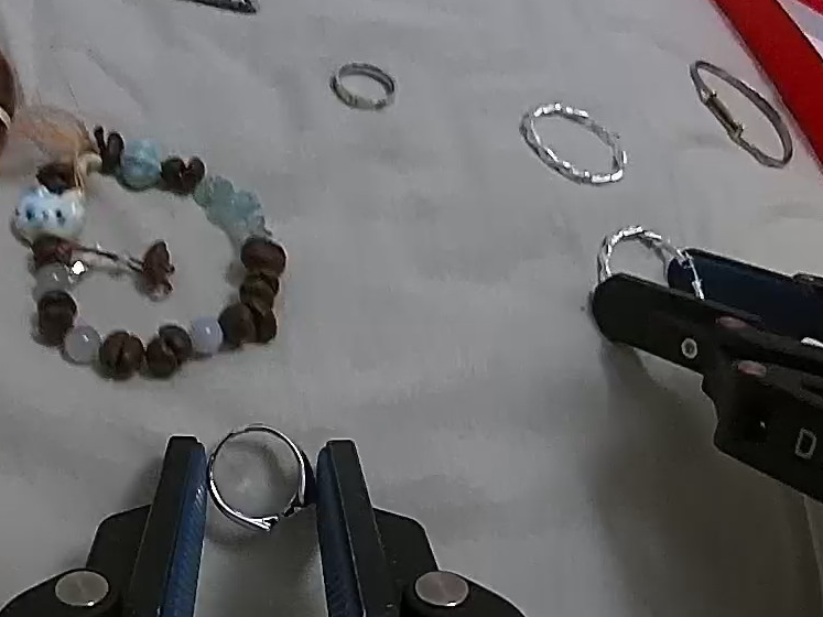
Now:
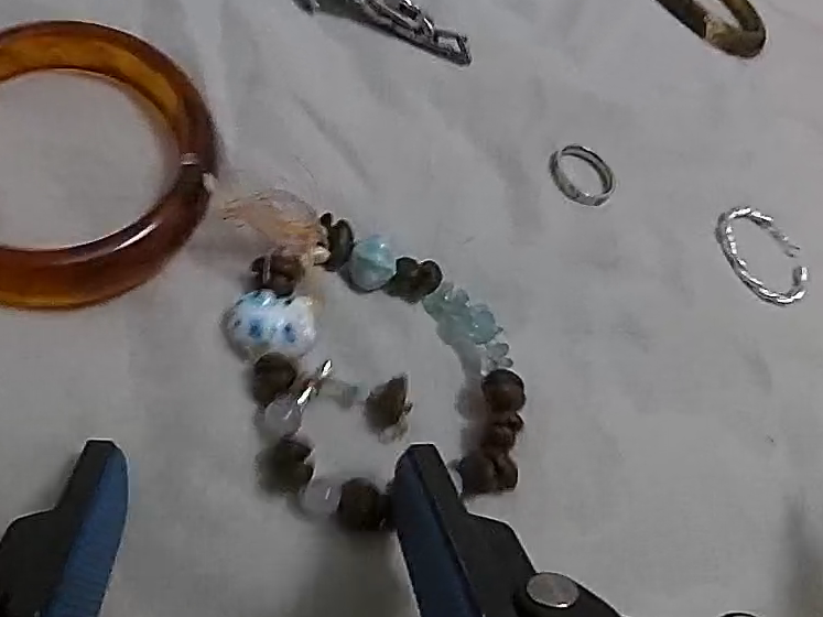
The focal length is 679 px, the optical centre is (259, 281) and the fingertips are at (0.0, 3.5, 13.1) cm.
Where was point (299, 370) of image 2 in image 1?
[67, 245]
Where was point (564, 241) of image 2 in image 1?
[341, 140]
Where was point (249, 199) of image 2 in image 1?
[30, 119]
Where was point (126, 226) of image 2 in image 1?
out of view
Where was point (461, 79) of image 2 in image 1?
[245, 24]
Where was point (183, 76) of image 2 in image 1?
out of view
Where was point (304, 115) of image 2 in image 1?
[94, 62]
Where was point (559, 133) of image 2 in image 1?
[341, 56]
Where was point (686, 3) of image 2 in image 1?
out of view
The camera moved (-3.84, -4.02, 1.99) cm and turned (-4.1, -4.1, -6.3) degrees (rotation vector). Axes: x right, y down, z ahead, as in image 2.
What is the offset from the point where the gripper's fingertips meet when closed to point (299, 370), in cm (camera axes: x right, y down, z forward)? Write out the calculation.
Match in image 1: (67, 245)
Lens distortion: small
With the camera's turn undone = (67, 245) rotated by (4.1, 4.1, 6.3) degrees = (125, 179)
Parallax in y = 179 − 370 = -191 px
Pixels from centre = 179 − 281 = -102 px
Depth = (focal length × move down − pixels from centre × move ahead) ÷ parallax = (679 × (-4.02) − (-102) × 1.99) ÷ (-191) = (-2729.58 − (-202.98)) ÷ (-191) = -2526.6 ÷ (-191) = 13.2 cm
Right of the camera = (x − centre x) × depth ÷ focal length = (299 − 259) × 13.2 ÷ 679 = 0.8 cm
Down from the camera = (y − centre y) × depth ÷ focal length = (370 − 281) × 13.2 ÷ 679 = 1.7 cm
From the fingertips = (right, down, depth) − fingertips = (0.8, 1.7, 13.2) − (0.0, 3.5, 13.1) = (0.8, -1.8, 0.1) cm
Would the fingertips close on that exact spot? maybe
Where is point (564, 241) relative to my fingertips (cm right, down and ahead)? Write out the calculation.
Match in image 1: (341, 140)
Lens distortion: too large to triangulate
Depth ≈ 16.5 cm
Right of the camera ≈ 8.0 cm
Down from the camera ≈ -1.0 cm
From the fingertips = (right, down, depth) − fingertips = (8.0, -1.0, 16.5) − (0.0, 3.5, 13.1) = (8.0, -4.5, 3.4) cm
Would the fingertips close on that exact spot? no
